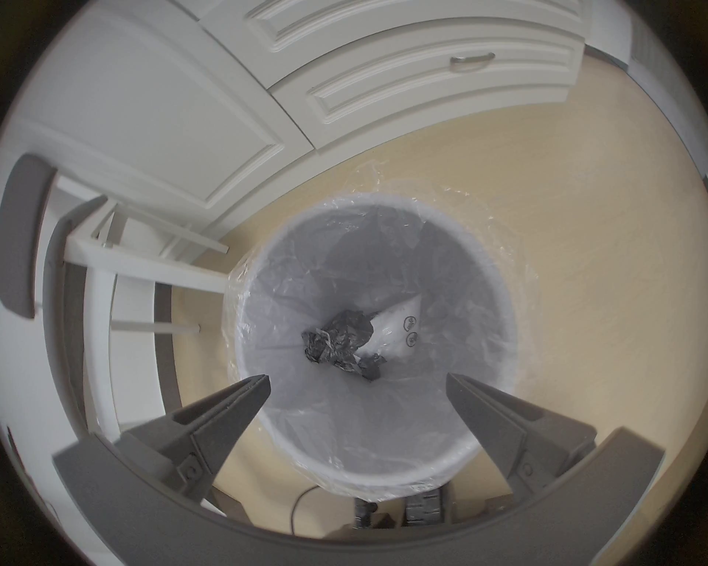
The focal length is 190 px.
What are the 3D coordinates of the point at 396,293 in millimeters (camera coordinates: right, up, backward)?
(60, -13, -258)

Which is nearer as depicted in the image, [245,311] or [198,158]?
[245,311]

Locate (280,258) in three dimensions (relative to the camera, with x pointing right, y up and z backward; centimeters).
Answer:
(-6.7, 2.3, -16.9)

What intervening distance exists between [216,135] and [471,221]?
543 millimetres

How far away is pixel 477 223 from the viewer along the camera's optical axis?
0.32 meters

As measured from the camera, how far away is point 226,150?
32.0cm

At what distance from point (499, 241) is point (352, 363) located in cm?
33.4

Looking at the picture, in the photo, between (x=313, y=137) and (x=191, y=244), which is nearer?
(x=313, y=137)

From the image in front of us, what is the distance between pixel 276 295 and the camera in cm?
18.8

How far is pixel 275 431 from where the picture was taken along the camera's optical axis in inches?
5.36

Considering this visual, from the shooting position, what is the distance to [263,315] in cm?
18.2

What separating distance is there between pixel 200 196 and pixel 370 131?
0.48m

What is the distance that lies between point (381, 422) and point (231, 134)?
1.778ft

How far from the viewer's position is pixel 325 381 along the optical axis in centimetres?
21.9

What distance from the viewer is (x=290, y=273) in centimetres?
18.4

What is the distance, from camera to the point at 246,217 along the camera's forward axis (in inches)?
22.36

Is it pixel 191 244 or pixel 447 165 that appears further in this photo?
pixel 191 244

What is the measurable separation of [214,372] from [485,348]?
74.8 centimetres

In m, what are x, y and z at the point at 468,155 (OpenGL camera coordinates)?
(0.258, 0.287, -0.340)

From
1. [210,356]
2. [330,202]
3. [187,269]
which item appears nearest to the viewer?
[330,202]

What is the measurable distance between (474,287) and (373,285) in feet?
0.46

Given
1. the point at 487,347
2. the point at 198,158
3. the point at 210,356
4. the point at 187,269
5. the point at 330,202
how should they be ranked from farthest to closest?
the point at 210,356 > the point at 198,158 > the point at 187,269 > the point at 330,202 > the point at 487,347

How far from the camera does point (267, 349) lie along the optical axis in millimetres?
183
